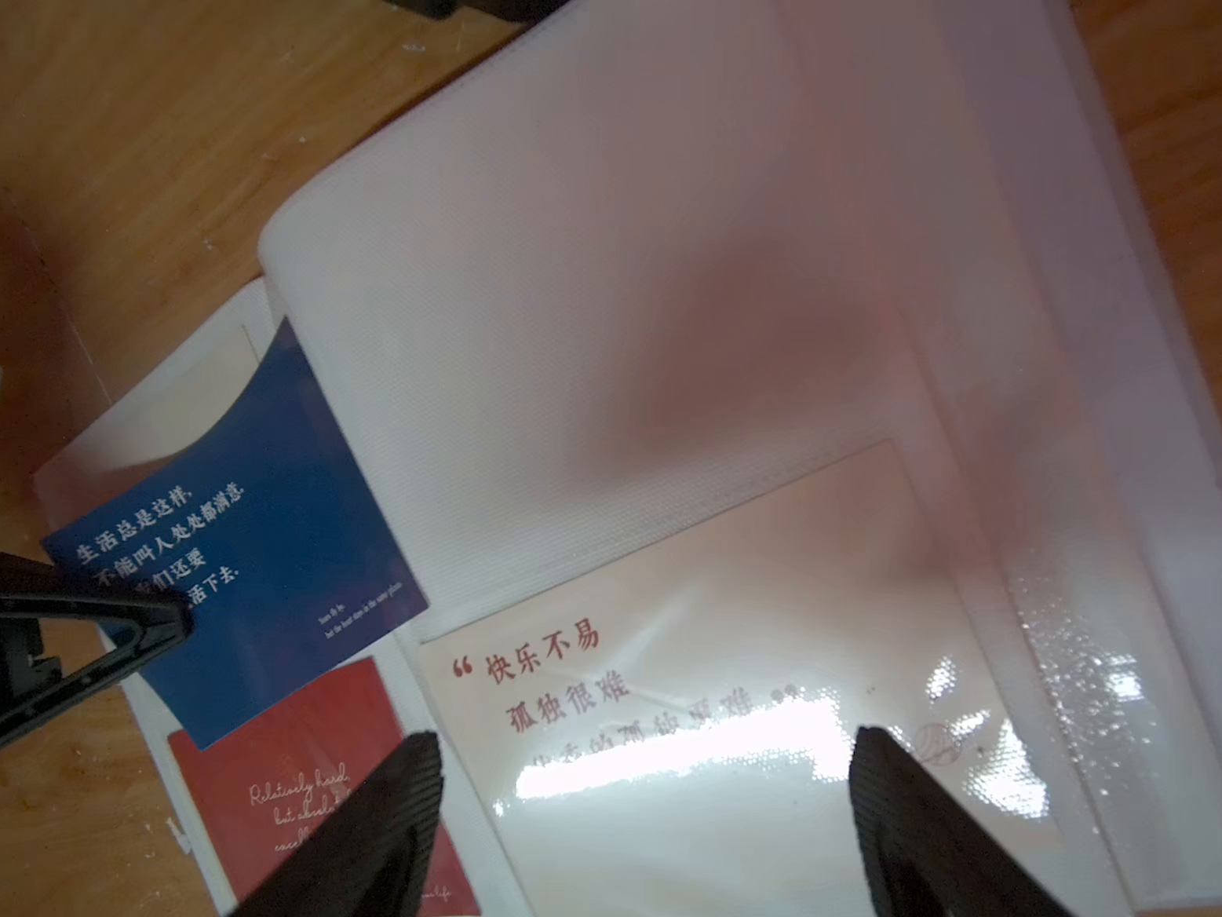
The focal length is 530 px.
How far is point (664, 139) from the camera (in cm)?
13.2
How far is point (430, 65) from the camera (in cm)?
15.7
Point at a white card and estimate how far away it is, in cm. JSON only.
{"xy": [685, 605], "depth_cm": 14.4}
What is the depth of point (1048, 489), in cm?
12.3
